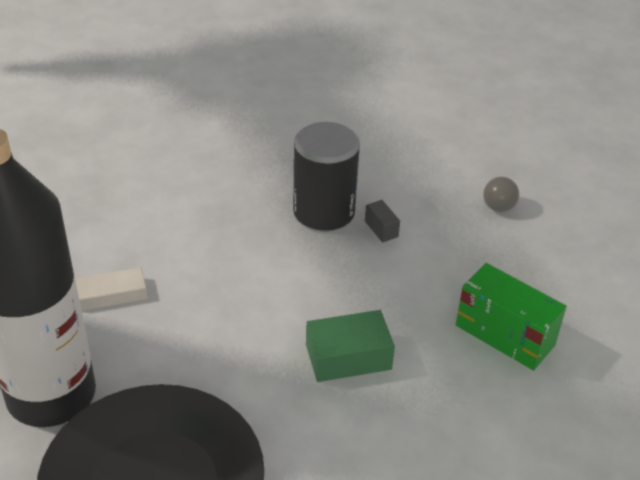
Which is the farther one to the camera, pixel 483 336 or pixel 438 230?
pixel 438 230

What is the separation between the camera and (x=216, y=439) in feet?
3.047

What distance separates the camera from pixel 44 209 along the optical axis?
2.633 ft

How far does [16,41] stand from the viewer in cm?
143.7

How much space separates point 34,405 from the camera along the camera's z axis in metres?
0.921

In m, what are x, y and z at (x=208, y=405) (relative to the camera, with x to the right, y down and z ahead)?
(-0.107, 0.158, 0.947)

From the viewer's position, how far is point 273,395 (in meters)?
0.980

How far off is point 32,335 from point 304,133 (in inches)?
15.78

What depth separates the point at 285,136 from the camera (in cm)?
129.0

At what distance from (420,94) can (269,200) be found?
1.004 feet

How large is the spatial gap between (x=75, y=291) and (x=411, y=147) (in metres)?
0.548

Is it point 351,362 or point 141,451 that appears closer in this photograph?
point 141,451

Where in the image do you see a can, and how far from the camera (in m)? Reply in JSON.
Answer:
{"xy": [325, 176], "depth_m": 1.096}

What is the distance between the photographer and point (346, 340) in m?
0.986

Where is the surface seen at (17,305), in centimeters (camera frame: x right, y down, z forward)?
(-25.4, 5.5, 82.9)

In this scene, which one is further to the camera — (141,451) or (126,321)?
(126,321)

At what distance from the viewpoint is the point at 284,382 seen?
993 millimetres

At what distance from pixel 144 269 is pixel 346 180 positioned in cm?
24.7
